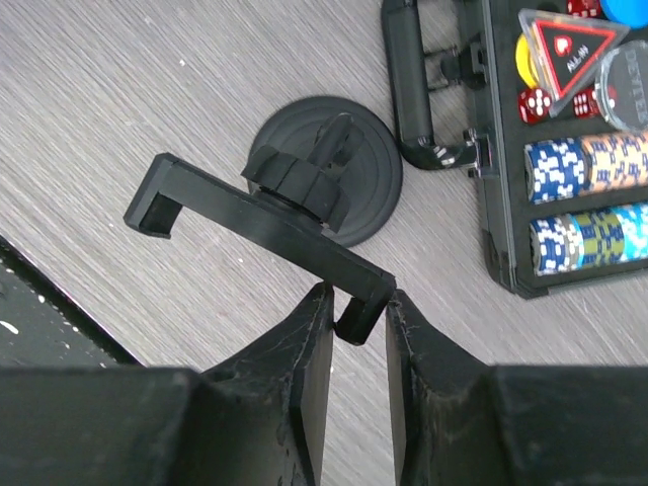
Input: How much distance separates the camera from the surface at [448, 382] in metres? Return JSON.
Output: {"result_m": 0.039}
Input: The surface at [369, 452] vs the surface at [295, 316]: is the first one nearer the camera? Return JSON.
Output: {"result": false}
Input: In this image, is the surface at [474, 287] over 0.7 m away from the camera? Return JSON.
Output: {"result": false}
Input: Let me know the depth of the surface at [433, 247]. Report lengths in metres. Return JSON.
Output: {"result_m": 0.343}
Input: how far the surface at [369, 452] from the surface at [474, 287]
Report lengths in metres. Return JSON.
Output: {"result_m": 0.163}
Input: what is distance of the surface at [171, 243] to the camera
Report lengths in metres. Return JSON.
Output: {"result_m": 0.331}
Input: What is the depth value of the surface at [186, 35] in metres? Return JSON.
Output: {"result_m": 0.315}
